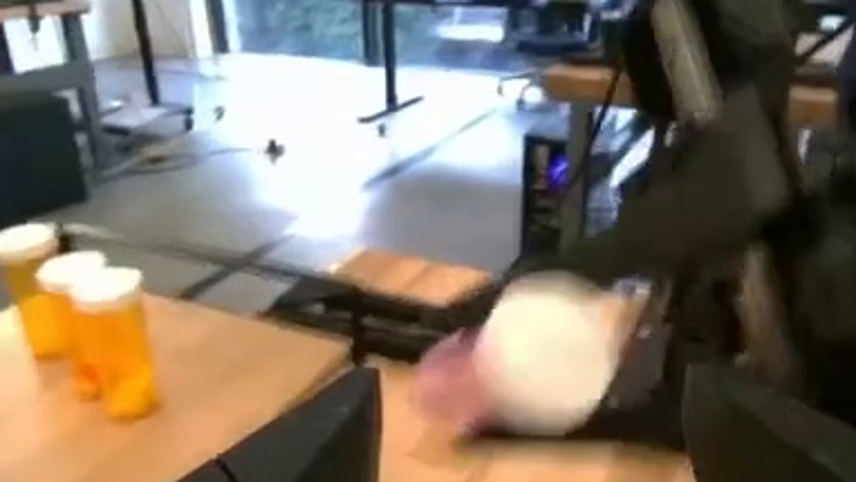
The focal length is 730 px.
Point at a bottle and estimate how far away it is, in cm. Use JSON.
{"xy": [106, 294], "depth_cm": 28.7}
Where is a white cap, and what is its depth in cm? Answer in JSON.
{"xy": [21, 243], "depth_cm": 33.1}
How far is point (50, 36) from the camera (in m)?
3.484
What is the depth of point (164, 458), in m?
0.288
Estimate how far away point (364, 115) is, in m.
4.279
